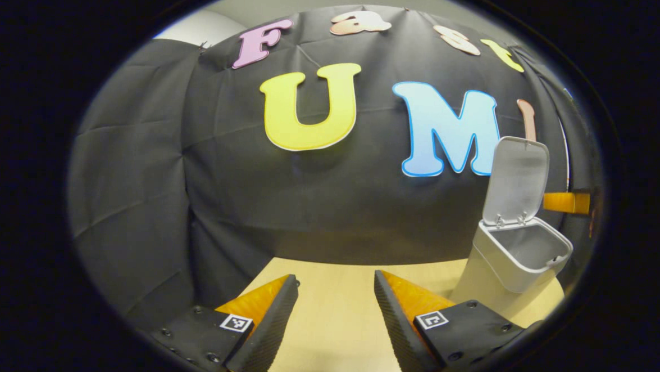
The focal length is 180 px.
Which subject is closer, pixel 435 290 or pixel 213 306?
pixel 435 290

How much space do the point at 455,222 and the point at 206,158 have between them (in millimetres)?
1015

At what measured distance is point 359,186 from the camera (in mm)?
556

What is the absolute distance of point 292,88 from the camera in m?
0.523

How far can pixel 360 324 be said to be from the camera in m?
0.337

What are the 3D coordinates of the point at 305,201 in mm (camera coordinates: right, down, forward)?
(-83, 59, 596)

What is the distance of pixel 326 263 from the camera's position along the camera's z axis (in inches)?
25.20

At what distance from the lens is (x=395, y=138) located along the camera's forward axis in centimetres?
50.8

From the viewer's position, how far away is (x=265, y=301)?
0.292ft

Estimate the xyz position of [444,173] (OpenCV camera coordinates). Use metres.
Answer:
(0.361, -0.052, 0.488)

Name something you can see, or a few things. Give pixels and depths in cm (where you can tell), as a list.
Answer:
- lid [516, 180]
- light wooden desk [333, 326]: 33.6 cm
- white garbage bin [516, 259]

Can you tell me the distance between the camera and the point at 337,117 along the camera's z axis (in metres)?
0.521

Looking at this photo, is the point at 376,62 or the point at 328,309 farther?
the point at 376,62

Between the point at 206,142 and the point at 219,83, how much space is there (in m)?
0.311

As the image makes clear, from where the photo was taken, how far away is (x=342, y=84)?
497 millimetres

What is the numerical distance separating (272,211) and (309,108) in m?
0.425

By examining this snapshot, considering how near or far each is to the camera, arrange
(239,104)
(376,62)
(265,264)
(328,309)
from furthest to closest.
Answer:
(265,264) → (239,104) → (376,62) → (328,309)

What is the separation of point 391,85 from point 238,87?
1.874ft
